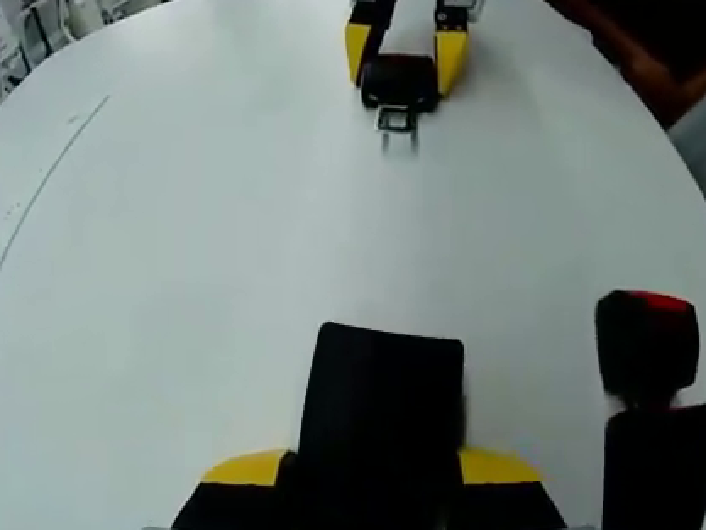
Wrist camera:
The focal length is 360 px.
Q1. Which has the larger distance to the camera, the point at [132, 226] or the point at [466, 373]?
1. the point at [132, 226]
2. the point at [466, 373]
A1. 1

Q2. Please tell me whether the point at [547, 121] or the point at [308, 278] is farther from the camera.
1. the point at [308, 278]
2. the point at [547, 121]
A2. 2

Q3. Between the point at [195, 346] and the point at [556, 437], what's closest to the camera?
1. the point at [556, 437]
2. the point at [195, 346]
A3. 1

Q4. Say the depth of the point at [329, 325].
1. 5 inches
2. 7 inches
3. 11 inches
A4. 1

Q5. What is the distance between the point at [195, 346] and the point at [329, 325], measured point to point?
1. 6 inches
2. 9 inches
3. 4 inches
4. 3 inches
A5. 4

